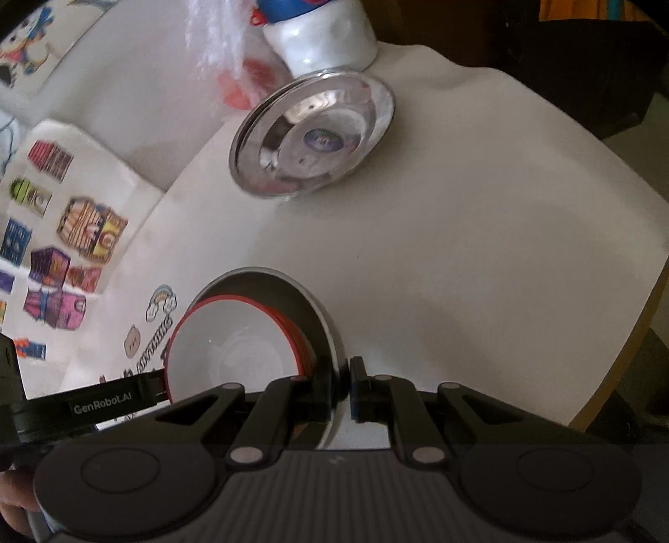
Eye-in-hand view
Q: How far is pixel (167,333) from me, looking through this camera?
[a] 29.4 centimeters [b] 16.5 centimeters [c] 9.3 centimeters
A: [a] 29.4 centimeters
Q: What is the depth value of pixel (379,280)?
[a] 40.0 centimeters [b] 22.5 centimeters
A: [b] 22.5 centimeters
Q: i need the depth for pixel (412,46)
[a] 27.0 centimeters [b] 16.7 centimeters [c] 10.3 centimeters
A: [a] 27.0 centimeters
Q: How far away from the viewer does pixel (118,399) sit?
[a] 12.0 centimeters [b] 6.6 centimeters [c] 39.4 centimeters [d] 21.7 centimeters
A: [a] 12.0 centimeters
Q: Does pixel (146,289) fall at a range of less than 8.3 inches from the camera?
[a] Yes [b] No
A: [b] No
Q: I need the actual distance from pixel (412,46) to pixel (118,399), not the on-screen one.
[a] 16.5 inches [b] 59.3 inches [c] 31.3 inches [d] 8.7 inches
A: [a] 16.5 inches
